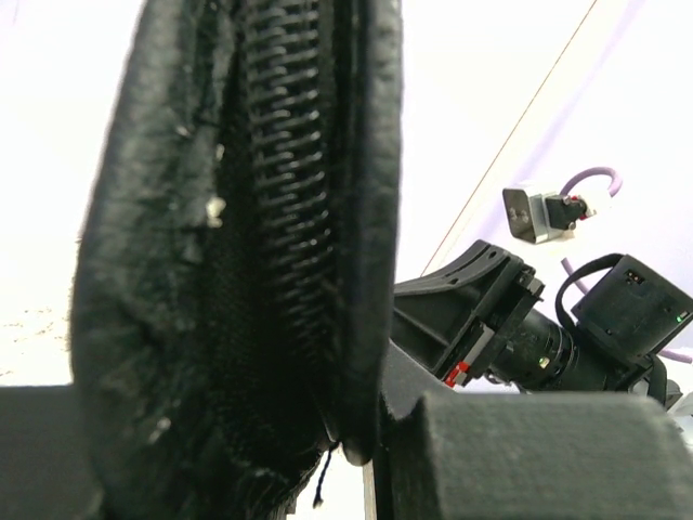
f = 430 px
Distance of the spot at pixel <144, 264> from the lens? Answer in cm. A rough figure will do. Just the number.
5
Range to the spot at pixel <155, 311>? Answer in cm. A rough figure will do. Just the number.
5
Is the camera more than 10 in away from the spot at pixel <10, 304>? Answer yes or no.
Yes.
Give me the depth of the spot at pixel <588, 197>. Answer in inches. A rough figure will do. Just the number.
11
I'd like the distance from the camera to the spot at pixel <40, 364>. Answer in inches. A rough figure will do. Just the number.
20
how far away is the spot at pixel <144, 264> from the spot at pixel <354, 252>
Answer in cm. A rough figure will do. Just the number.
3
